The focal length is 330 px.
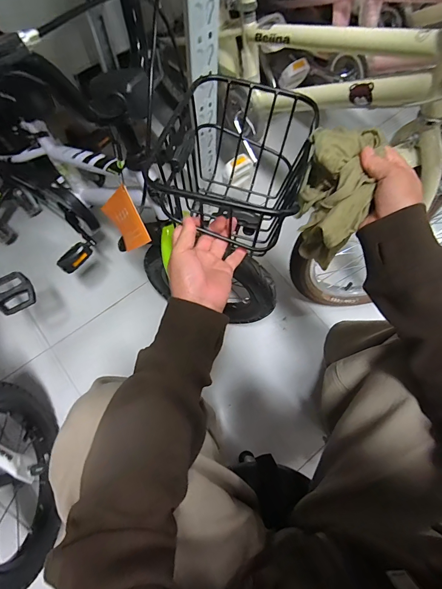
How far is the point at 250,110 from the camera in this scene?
0.724m

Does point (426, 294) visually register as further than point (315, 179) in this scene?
No

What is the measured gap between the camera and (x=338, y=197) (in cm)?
36.3

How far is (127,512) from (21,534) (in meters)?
0.492

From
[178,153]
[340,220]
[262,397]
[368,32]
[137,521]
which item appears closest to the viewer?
[137,521]

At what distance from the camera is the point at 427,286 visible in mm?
325

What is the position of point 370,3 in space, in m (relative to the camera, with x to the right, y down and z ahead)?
(0.316, -0.616, 0.688)

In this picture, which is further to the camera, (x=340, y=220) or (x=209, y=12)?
(x=209, y=12)

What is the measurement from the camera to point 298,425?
0.786m

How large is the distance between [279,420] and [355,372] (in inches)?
14.76

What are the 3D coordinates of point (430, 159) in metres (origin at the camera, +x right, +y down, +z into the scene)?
(0.307, -0.197, 0.476)

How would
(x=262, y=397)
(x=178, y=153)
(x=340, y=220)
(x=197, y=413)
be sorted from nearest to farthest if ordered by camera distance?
(x=197, y=413) < (x=340, y=220) < (x=178, y=153) < (x=262, y=397)

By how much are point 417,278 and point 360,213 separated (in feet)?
0.312

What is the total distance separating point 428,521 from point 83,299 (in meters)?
0.823

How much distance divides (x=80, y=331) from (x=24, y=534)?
429 mm

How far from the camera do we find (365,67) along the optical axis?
0.741 metres

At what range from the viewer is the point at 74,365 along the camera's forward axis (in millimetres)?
823

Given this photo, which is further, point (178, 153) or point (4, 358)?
point (4, 358)

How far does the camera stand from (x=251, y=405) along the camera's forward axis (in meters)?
0.780

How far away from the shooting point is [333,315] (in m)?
0.844

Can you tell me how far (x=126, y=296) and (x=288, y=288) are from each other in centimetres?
44.3

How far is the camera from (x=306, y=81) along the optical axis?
878 mm

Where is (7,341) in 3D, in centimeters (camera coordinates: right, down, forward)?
(-53.6, 11.8, 81.8)
